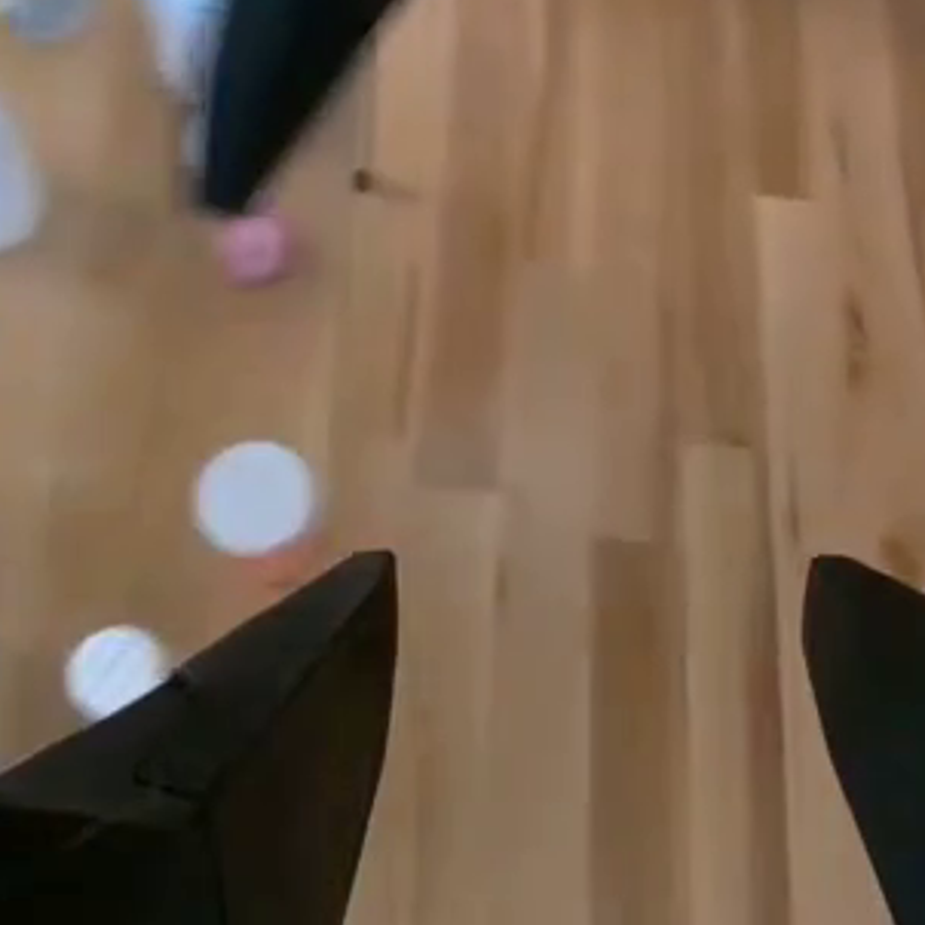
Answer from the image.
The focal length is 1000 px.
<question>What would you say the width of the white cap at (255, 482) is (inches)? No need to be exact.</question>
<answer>It's about 1 in across.</answer>
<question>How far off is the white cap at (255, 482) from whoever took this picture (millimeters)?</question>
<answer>Somewhere near 231 mm.</answer>
